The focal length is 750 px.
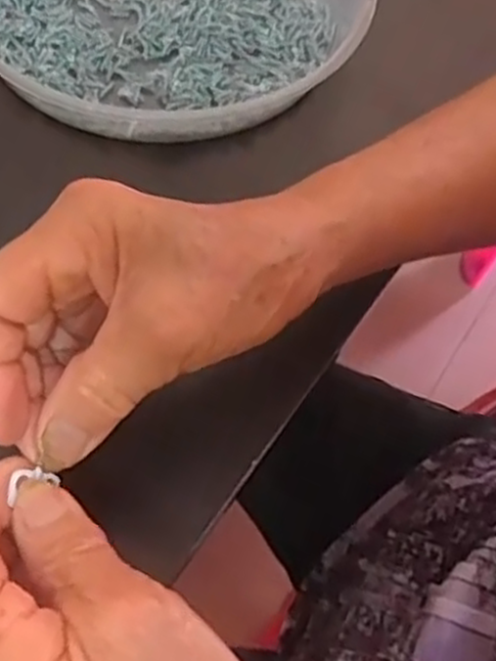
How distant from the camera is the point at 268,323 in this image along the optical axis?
23.2cm

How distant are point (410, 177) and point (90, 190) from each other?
4.59 inches

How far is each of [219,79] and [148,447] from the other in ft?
0.672

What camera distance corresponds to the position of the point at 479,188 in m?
0.290

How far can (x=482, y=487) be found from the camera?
1.263ft

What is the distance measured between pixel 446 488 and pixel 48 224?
0.895 feet

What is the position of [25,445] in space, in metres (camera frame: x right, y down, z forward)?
(-0.071, 0.036, 0.238)

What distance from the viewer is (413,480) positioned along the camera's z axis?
51.0cm

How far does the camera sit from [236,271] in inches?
8.84

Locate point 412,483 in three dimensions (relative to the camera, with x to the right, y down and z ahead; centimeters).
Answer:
(10.1, 9.4, 50.7)

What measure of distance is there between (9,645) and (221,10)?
358 millimetres

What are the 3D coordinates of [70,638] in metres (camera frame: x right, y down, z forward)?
(-0.043, 0.073, 0.187)

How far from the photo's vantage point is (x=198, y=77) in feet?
1.303

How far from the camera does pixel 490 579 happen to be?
0.322 metres

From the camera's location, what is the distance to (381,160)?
0.891 feet

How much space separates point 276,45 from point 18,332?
0.265m

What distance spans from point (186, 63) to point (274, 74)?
0.049 m

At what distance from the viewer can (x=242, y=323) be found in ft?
0.743
